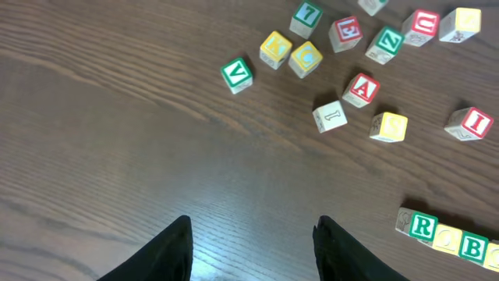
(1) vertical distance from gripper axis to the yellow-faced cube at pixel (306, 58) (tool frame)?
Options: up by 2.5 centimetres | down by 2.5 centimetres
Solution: up by 2.5 centimetres
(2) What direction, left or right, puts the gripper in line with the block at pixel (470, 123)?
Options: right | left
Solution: right
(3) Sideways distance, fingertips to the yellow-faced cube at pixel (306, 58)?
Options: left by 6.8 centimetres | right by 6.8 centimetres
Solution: right by 6.8 centimetres
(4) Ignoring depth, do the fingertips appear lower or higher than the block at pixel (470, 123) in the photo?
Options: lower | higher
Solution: lower
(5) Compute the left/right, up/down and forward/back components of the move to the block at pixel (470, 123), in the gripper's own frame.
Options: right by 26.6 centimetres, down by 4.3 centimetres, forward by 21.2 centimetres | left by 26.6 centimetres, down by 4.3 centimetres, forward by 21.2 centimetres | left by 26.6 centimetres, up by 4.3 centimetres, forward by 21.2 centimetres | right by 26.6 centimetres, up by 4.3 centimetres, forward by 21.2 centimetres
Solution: right by 26.6 centimetres, down by 4.3 centimetres, forward by 21.2 centimetres
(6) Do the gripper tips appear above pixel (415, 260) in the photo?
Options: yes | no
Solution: yes
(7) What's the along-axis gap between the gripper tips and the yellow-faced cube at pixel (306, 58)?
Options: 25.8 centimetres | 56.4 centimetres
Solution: 25.8 centimetres
